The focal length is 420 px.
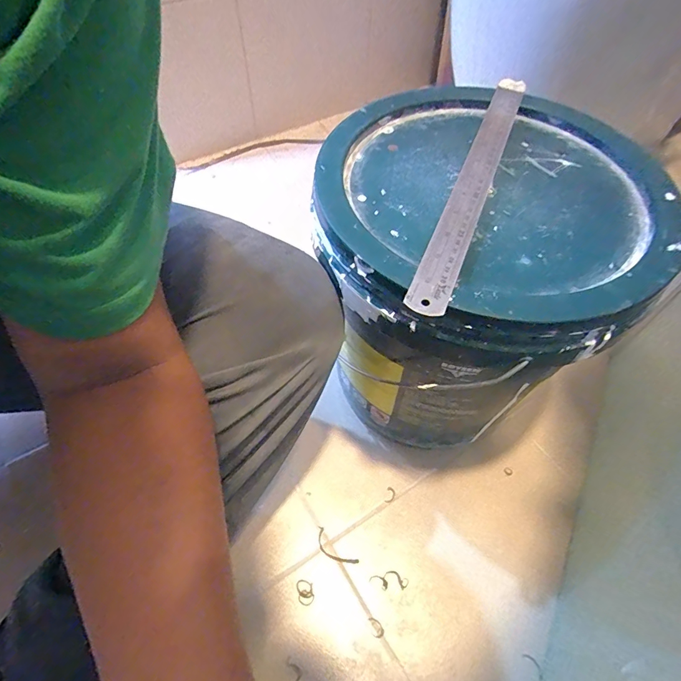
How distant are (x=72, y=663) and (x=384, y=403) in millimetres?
347

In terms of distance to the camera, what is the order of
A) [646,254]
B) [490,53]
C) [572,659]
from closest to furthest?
[646,254] < [572,659] < [490,53]

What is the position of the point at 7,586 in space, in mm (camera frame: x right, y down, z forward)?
(-383, 283, 478)

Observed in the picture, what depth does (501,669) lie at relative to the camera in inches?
16.86

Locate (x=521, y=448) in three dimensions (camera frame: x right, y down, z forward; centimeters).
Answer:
(24.3, 14.4, 55.8)

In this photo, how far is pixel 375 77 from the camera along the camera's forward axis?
104.8cm

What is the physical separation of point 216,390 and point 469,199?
0.828ft

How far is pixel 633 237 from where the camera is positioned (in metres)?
0.34

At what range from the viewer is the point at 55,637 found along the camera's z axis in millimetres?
326

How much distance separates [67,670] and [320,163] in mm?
455

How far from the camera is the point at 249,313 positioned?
12.41 inches

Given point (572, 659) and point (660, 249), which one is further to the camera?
point (572, 659)

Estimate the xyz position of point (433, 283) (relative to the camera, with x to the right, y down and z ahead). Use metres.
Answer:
(0.064, -0.039, 0.285)

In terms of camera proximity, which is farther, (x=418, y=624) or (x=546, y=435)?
(x=546, y=435)

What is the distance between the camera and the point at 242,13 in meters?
0.79

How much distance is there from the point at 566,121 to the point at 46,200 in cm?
46.4

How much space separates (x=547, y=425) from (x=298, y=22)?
951mm

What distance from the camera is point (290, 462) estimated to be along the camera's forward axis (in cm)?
54.6

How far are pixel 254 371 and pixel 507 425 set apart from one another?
1.303 ft

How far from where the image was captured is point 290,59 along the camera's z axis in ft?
3.06

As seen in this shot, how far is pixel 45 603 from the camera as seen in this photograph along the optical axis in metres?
0.33

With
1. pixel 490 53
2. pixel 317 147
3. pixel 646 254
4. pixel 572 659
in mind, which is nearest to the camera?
pixel 646 254
